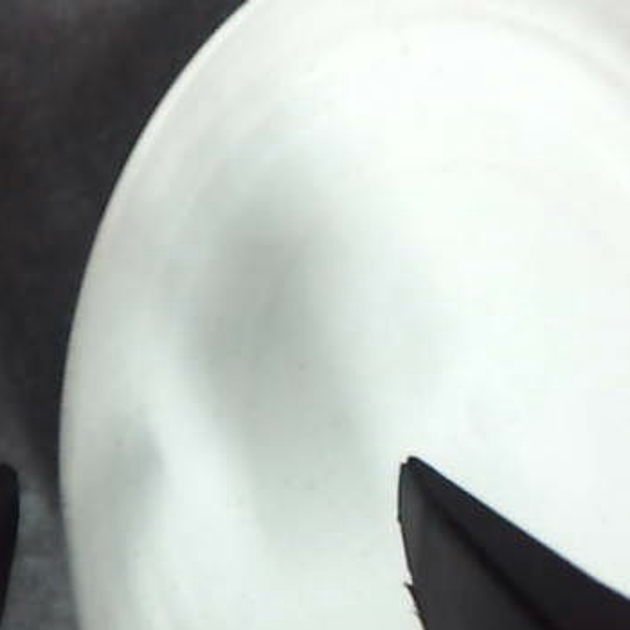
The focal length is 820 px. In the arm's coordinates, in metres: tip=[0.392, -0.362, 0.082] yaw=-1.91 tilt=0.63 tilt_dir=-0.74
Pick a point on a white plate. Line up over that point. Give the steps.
White plate: pixel (440, 215)
Spot straight below the gripper: (167, 482)
Gap right in the picture ~ 0.066 m
Gap up in the picture ~ 0.059 m
Picture right, in the arm's axes = (cos(yaw), sin(yaw)) = (cos(-1.91), sin(-1.91)) = (-0.333, -0.943)
Picture up, in the arm's axes = (-sin(yaw), cos(yaw)) = (0.943, -0.333)
Move = gap right * picture right + gap up * picture up = 0.066 * (-0.333, -0.943) + 0.059 * (0.943, -0.333) = (0.034, -0.082) m
New position = tip + move = (0.392, -0.362) + (0.034, -0.082) = (0.426, -0.444) m
Distance to move = sqrt(0.034**2 + (-0.082)**2) = 0.089 m
Lined up already (within 0.02 m)? 0.089 >= 0.02, so no
